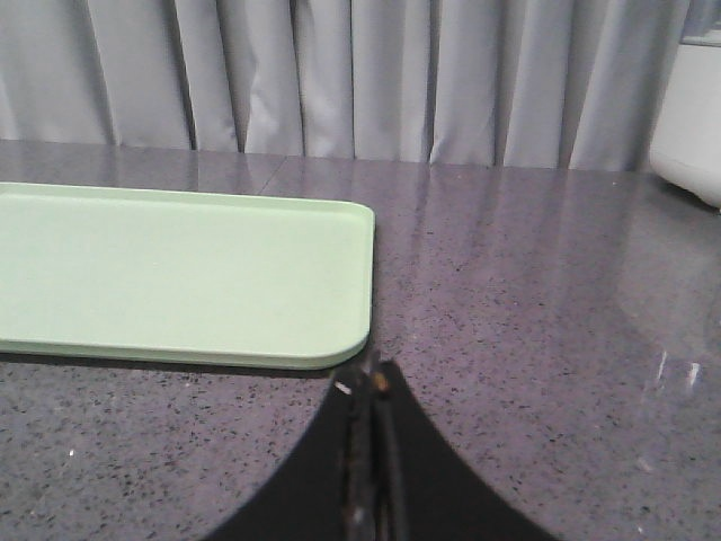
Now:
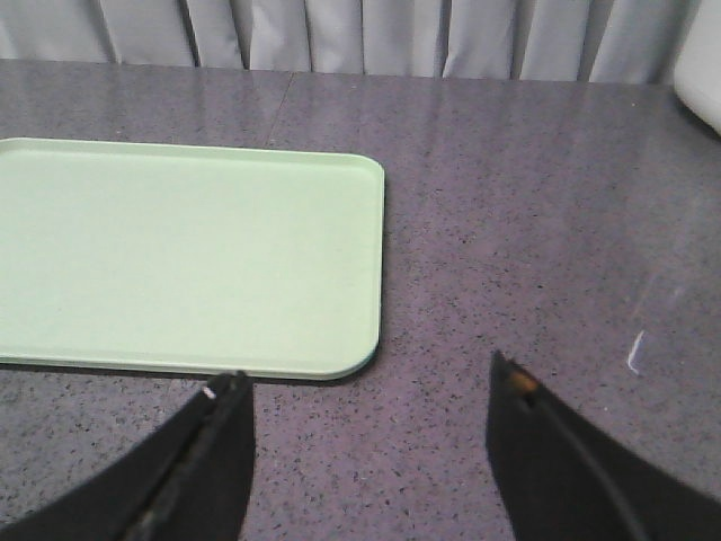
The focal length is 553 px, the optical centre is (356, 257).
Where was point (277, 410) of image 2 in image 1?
[251, 398]
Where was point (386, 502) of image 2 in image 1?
hidden
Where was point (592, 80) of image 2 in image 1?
[572, 167]
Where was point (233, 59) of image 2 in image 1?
[229, 143]
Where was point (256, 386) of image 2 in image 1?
[228, 377]
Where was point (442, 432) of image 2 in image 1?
[443, 420]
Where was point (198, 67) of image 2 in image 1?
[195, 150]
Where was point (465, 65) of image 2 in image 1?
[450, 153]
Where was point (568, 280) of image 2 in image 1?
[570, 300]
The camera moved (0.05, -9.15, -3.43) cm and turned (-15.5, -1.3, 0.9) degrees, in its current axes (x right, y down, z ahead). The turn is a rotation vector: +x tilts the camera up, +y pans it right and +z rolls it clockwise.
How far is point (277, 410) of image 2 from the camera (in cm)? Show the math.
In image 1: (251, 398)
Lens distortion: small
Without the rotation = (251, 398) rotated by (15.5, 1.3, -0.9) degrees = (268, 247)
Disparity in y = 247 − 410 = -163 px
Pixels from centre = 247 − 257 = -10 px
Depth = (focal length × move down − pixels from centre × move ahead) / disparity = (553 × (-9.15) − (-10) × (-3.43)) / (-163) = (-5059.95 − 34.3) / (-163) = -5094.25 / (-163) = 31.3 cm
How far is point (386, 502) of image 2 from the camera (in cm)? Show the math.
In image 1: hidden, so can't triangulate
Depth ≈ 27.2 cm
